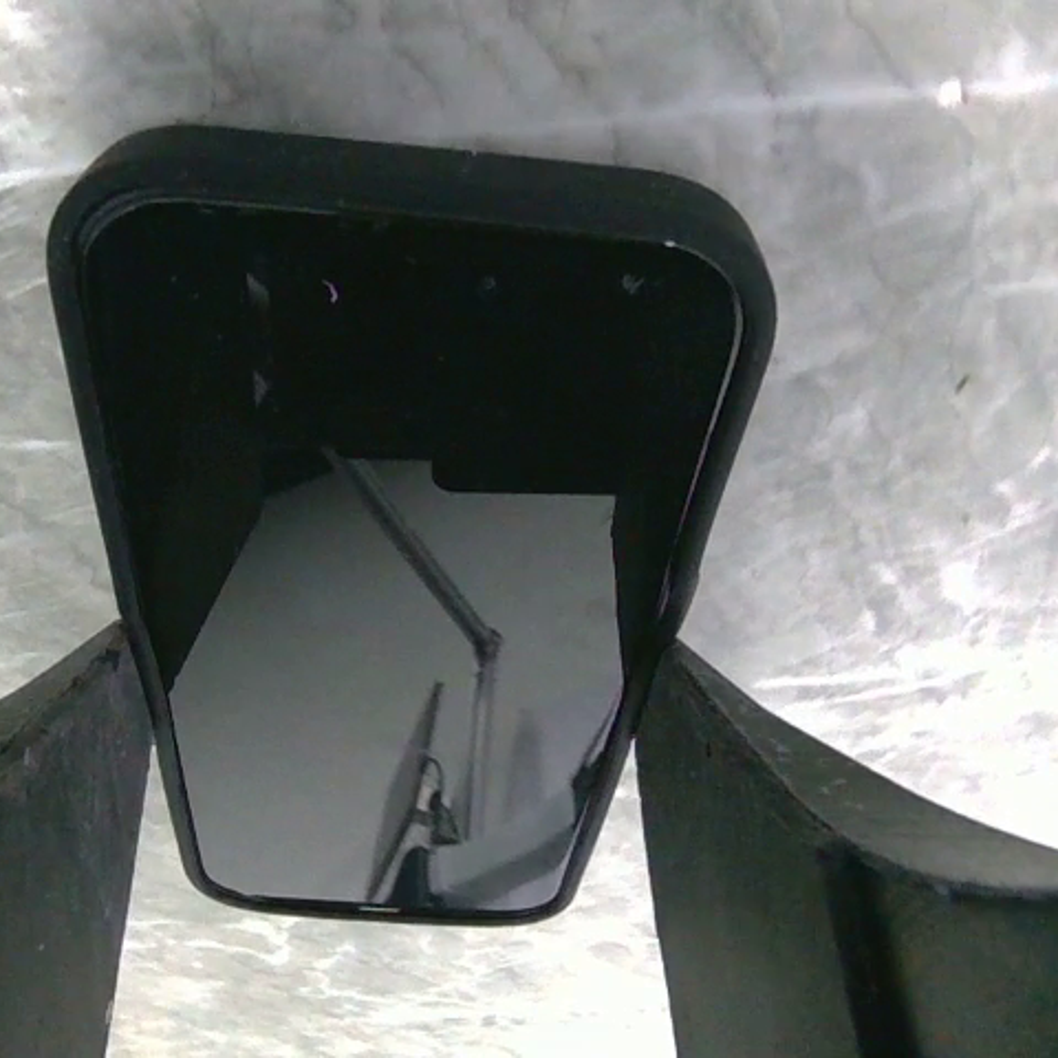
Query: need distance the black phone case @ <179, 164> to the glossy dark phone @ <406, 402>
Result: That's roughly 3cm.
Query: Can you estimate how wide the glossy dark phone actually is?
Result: Roughly 8cm.
